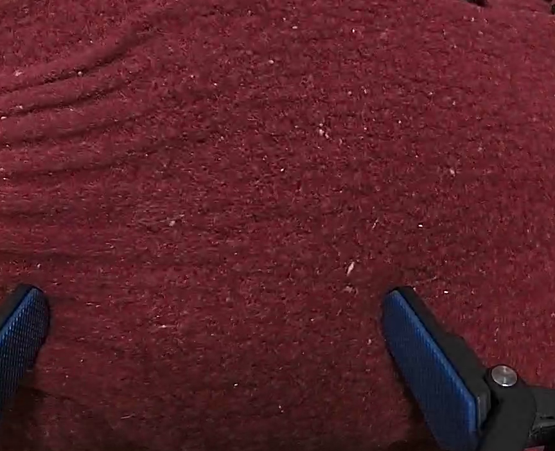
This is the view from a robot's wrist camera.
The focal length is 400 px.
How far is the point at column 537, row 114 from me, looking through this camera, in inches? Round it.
roughly 5 inches
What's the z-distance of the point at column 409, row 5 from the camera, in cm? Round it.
roughly 14 centimeters
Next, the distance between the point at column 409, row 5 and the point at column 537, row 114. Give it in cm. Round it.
roughly 7 centimeters
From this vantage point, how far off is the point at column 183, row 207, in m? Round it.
roughly 0.11 meters
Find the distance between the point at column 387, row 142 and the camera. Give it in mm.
roughly 122 millimeters
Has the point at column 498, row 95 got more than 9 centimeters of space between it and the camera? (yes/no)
yes
